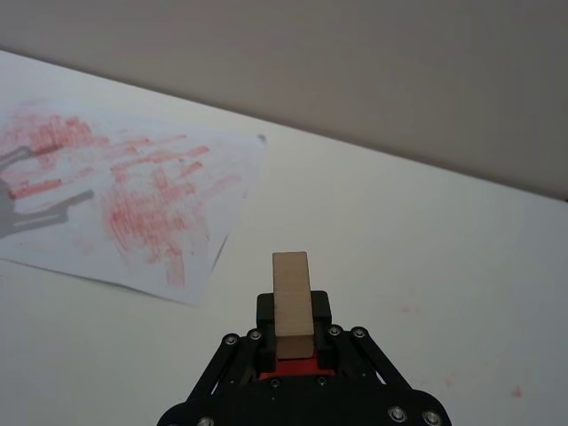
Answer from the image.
> Which lies at the greater depth: the point at 500,39 or the stamp at 292,302?
point at 500,39
> How far does the camera sit from the point at 24,293, in inches? Number only.
9.8
> Estimate how far the point at 303,238 lies from the stamp at 292,302 in the physical scene. I need it in inches. Number only.
5.1
> Would you say the point at 196,76 sits under 11 inches away from the camera? True or false?
false
> Out of the point at 312,407 and the point at 190,307, which is closer in?
point at 312,407
> I'd like the distance from the camera to the point at 303,238. I need it in inches. Number only.
11.5
> quick q: the point at 368,185 under 30 inches from the cam? True or false?
true
